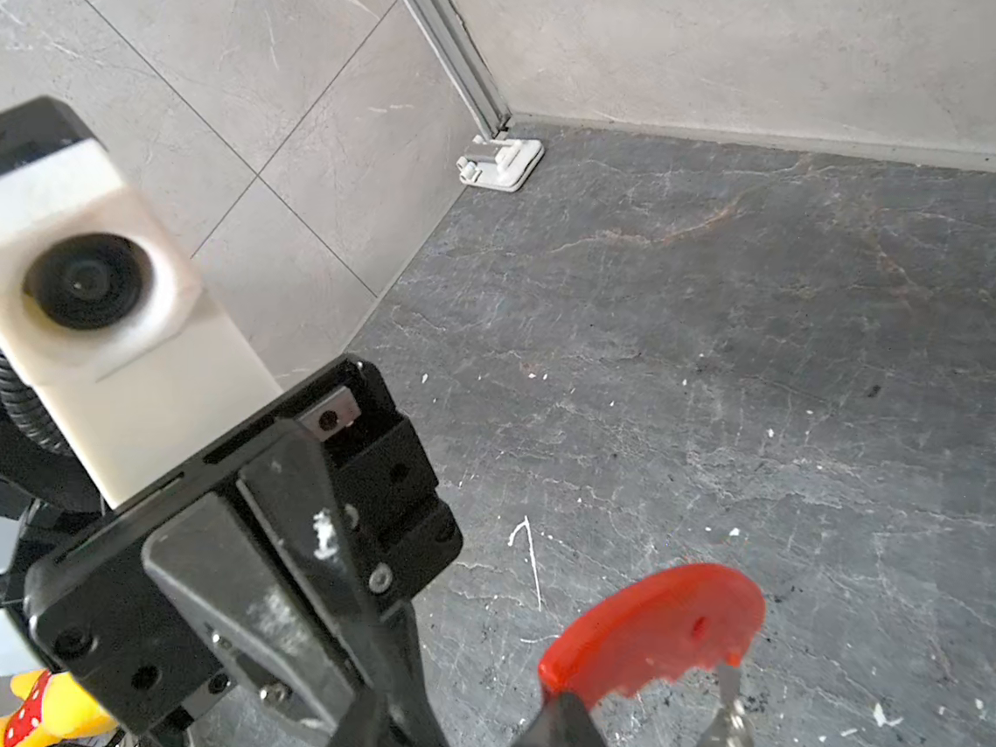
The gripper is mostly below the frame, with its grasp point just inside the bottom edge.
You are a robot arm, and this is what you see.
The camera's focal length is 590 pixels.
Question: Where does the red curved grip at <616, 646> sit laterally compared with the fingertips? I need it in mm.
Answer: 29 millimetres to the right

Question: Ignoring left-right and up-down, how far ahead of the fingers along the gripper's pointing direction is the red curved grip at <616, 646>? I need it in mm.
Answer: 23 millimetres

